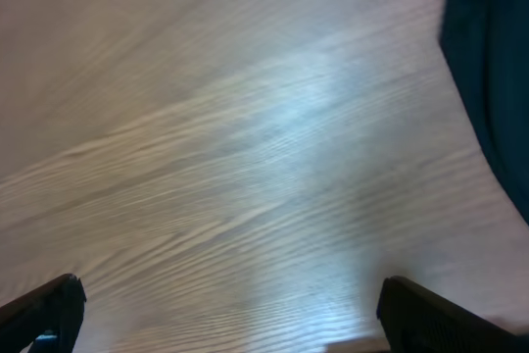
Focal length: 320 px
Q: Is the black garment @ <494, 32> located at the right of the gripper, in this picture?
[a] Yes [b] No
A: a
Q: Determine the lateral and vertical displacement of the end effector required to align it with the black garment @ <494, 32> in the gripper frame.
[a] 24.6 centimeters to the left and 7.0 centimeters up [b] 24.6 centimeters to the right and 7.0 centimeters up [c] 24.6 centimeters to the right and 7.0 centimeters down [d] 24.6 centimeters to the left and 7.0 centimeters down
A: b
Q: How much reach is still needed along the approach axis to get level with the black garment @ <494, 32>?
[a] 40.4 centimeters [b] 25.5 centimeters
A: b
